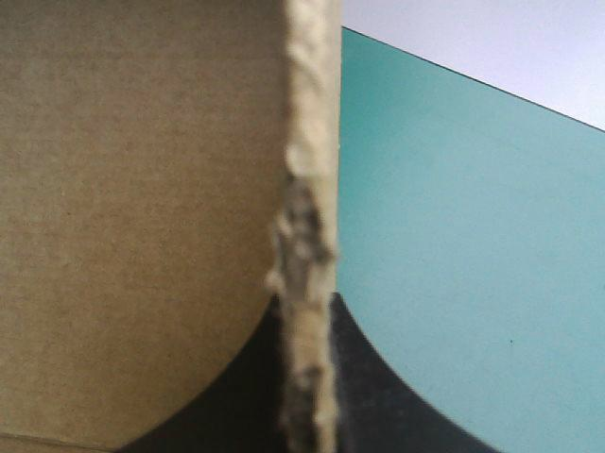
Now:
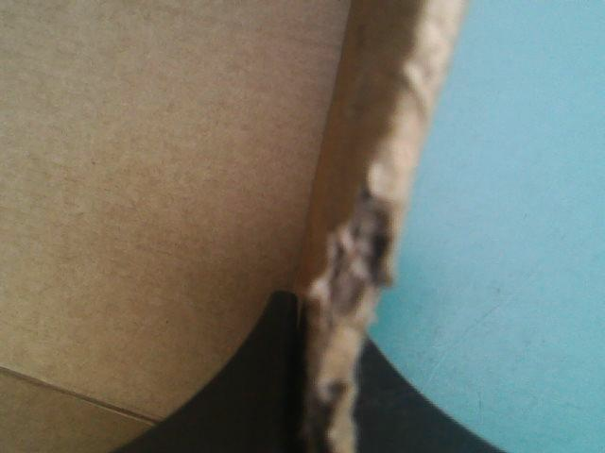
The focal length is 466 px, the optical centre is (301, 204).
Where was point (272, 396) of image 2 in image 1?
on the gripper
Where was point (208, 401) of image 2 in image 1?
on the gripper
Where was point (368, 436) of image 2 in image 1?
on the gripper
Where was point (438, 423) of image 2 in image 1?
on the gripper
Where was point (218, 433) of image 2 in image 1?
on the gripper
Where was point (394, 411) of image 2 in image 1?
on the gripper
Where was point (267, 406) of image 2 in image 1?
on the gripper
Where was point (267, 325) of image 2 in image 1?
on the gripper
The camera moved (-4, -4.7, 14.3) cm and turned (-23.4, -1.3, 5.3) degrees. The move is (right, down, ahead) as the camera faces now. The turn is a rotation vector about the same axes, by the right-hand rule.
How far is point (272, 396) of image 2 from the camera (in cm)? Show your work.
Same point in image 1: it moves with the camera, so can't triangulate
Estimated depth ~ 7.4 cm
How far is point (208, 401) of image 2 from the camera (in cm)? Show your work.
Same point in image 1: it moves with the camera, so can't triangulate
Estimated depth ~ 7.2 cm
